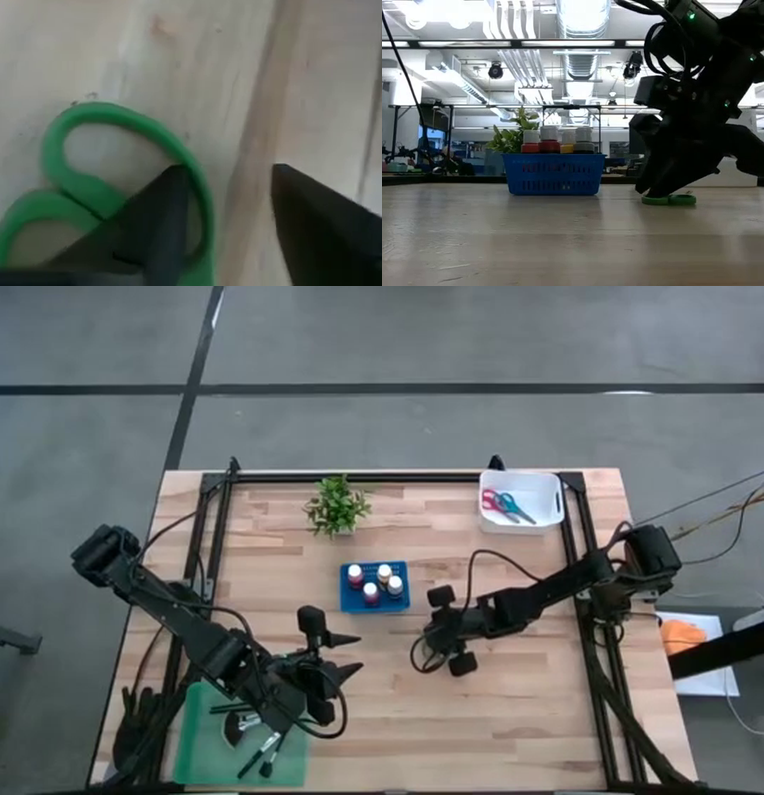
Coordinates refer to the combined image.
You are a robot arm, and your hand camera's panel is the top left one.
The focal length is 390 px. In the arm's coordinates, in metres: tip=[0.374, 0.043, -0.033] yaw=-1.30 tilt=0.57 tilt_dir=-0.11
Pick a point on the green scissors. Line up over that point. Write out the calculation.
Green scissors: at (95, 194)
Spot straight below the gripper: (237, 187)
Offset right in the image ≈ -0.038 m
Offset up in the image ≈ -0.002 m
Image right, in the arm's axes = (cos(yaw), sin(yaw)) = (cos(-1.30), sin(-1.30)) = (0.267, -0.964)
Image up, in the arm's axes = (-sin(yaw), cos(yaw)) = (0.964, 0.267)
Move = offset right · image right + offset up · image up = -0.038 · (0.267, -0.964) + (-0.002) · (0.964, 0.267) = (-0.012, 0.036) m
Goal = tip + move = (0.374, 0.043) + (-0.012, 0.036) = (0.362, 0.079) m
Length of the move = √((-0.012)² + 0.036²) = 0.038 m
Lined up before the move (within 0.02 m)? 0.038 ≥ 0.02, so no
